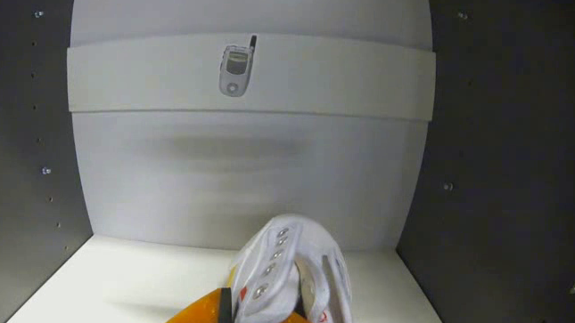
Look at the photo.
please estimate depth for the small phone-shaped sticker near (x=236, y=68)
0.230m
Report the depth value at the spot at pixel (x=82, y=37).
0.206m
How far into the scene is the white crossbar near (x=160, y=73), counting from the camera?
0.225m
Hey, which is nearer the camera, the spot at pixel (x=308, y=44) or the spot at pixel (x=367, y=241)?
the spot at pixel (x=308, y=44)
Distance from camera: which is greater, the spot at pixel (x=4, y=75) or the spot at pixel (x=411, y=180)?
the spot at pixel (x=411, y=180)
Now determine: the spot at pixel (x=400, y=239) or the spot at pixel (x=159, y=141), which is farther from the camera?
the spot at pixel (x=400, y=239)
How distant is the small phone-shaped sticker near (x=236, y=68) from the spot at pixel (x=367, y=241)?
0.238m
